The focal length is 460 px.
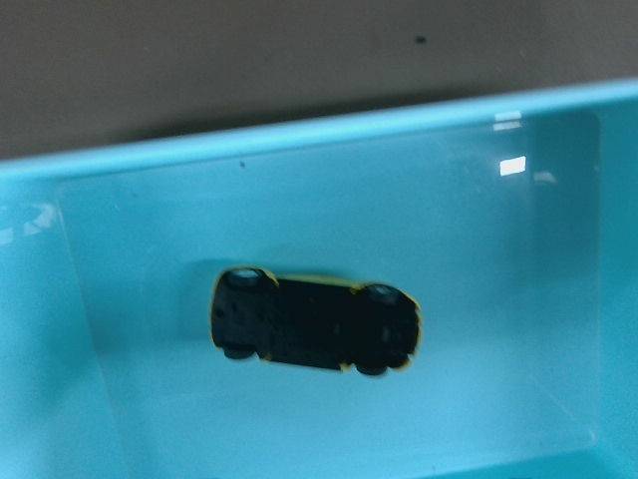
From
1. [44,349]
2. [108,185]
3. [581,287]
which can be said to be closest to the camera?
[44,349]

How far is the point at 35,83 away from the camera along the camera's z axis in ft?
0.776

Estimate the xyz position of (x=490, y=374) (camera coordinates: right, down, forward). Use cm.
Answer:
(10.6, 8.5, 28.6)

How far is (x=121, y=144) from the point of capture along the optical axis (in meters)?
0.244

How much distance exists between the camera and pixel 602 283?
27.7 centimetres

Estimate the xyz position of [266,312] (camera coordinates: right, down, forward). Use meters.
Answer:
(-0.029, 0.041, 0.250)

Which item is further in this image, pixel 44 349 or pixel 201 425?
pixel 201 425

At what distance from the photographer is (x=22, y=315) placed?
0.216 m

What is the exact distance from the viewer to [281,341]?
9.95 inches

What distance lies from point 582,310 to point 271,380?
19.4 centimetres

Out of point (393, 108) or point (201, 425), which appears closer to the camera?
point (393, 108)

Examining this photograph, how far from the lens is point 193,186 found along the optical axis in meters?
0.251

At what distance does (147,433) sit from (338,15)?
0.264 meters

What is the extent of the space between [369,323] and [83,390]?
0.161 metres

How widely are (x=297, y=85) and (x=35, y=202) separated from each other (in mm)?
148

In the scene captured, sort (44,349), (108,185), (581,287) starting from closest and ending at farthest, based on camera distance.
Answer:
(44,349) < (108,185) < (581,287)

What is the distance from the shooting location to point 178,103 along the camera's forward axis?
0.798 feet

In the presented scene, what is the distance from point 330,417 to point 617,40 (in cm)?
27.2

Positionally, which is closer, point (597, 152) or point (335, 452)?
point (597, 152)

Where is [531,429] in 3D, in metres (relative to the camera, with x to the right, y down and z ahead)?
(0.136, 0.123, 0.296)

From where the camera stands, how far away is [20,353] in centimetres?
21.1

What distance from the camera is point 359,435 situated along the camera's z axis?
289mm

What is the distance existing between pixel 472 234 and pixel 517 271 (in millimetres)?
38
